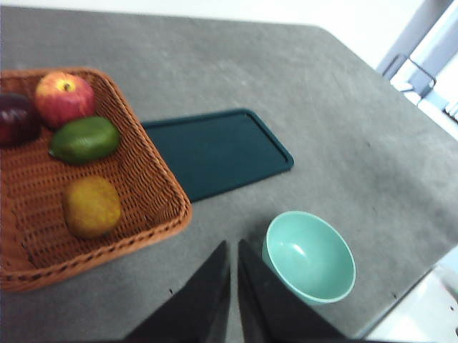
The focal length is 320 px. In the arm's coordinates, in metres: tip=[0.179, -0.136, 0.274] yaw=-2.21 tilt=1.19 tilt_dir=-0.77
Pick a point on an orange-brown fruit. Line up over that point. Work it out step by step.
Orange-brown fruit: pixel (92, 207)
Spot straight below the gripper: below the picture
Error right in the picture ≈ -0.095 m
Error up in the picture ≈ 0.151 m
Picture right, in the arm's axes = (cos(yaw), sin(yaw)) = (cos(-2.21), sin(-2.21)) = (-0.597, -0.803)
Picture up, in the arm's axes = (-sin(yaw), cos(yaw)) = (0.803, -0.597)
Move = error right * picture right + error up * picture up = -0.095 * (-0.597, -0.803) + 0.151 * (0.803, -0.597) = (0.178, -0.014) m
Goal = tip + move = (0.179, -0.136) + (0.178, -0.014) = (0.357, -0.150) m
Distance to move = sqrt(0.178^2 + (-0.014)^2) = 0.179 m
Lined up before the move (within 0.02 m)? 0.179 >= 0.02, so no
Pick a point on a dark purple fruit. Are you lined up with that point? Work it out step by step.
Dark purple fruit: pixel (16, 119)
Spot straight below the gripper: below the picture
Error right in the picture ≈ -0.207 m
Error up in the picture ≈ 0.245 m
Picture right, in the arm's axes = (cos(yaw), sin(yaw)) = (cos(-2.21), sin(-2.21)) = (-0.597, -0.803)
Picture up, in the arm's axes = (-sin(yaw), cos(yaw)) = (0.803, -0.597)
Move = error right * picture right + error up * picture up = -0.207 * (-0.597, -0.803) + 0.245 * (0.803, -0.597) = (0.320, 0.020) m
Goal = tip + move = (0.179, -0.136) + (0.320, 0.020) = (0.499, -0.116) m
Distance to move = sqrt(0.320^2 + 0.020^2) = 0.321 m
Lined up (within 0.02 m)? 0.321 >= 0.02, so no
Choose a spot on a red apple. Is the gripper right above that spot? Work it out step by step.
Red apple: pixel (64, 98)
Spot straight below the gripper: below the picture
Error right in the picture ≈ -0.167 m
Error up in the picture ≈ 0.283 m
Picture right, in the arm's axes = (cos(yaw), sin(yaw)) = (cos(-2.21), sin(-2.21)) = (-0.597, -0.803)
Picture up, in the arm's axes = (-sin(yaw), cos(yaw)) = (0.803, -0.597)
Move = error right * picture right + error up * picture up = -0.167 * (-0.597, -0.803) + 0.283 * (0.803, -0.597) = (0.327, -0.035) m
Goal = tip + move = (0.179, -0.136) + (0.327, -0.035) = (0.506, -0.171) m
Distance to move = sqrt(0.327^2 + (-0.035)^2) = 0.329 m
Lined up (within 0.02 m)? 0.329 >= 0.02, so no
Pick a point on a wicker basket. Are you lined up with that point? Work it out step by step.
Wicker basket: pixel (154, 187)
Spot straight below the gripper: below the picture
Error right in the picture ≈ -0.040 m
Error up in the picture ≈ 0.206 m
Picture right, in the arm's axes = (cos(yaw), sin(yaw)) = (cos(-2.21), sin(-2.21)) = (-0.597, -0.803)
Picture up, in the arm's axes = (-sin(yaw), cos(yaw)) = (0.803, -0.597)
Move = error right * picture right + error up * picture up = -0.040 * (-0.597, -0.803) + 0.206 * (0.803, -0.597) = (0.189, -0.091) m
Goal = tip + move = (0.179, -0.136) + (0.189, -0.091) = (0.368, -0.227) m
Distance to move = sqrt(0.189^2 + (-0.091)^2) = 0.210 m
Lined up (within 0.02 m)? 0.210 >= 0.02, so no
